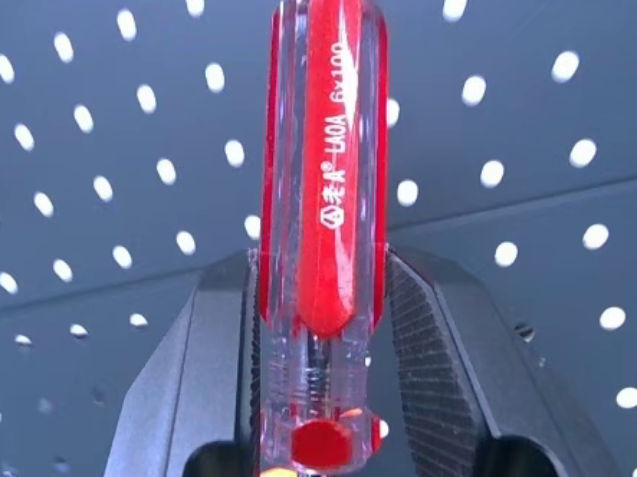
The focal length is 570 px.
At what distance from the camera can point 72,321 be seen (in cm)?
18.7

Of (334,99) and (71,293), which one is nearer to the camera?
(334,99)

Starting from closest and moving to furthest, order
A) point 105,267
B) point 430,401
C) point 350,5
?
point 430,401 < point 350,5 < point 105,267

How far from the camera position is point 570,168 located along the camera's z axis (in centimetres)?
15.8

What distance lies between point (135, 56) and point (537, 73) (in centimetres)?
11.4

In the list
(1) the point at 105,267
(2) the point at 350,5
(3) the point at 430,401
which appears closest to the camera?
(3) the point at 430,401

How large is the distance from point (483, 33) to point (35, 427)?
0.642 ft

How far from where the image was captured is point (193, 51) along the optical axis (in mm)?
163

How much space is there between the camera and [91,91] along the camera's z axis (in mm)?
169

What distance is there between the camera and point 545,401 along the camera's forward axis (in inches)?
2.61

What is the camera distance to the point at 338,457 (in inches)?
3.68

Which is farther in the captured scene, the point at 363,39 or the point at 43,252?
the point at 43,252

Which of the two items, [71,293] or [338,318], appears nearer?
[338,318]

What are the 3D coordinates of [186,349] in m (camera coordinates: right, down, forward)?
(-0.017, 0.014, 0.071)

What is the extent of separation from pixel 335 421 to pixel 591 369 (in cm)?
10.8

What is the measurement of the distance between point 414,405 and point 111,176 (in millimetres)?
126

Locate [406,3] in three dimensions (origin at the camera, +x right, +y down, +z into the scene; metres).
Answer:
(0.024, -0.064, 0.154)

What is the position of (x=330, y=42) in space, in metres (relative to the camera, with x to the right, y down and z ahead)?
(0.002, -0.034, 0.097)

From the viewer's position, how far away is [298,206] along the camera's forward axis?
96 millimetres

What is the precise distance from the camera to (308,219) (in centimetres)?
9.5

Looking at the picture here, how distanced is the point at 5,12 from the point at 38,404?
0.437 feet

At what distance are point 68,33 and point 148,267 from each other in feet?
0.252

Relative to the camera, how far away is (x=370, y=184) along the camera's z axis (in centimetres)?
9.8
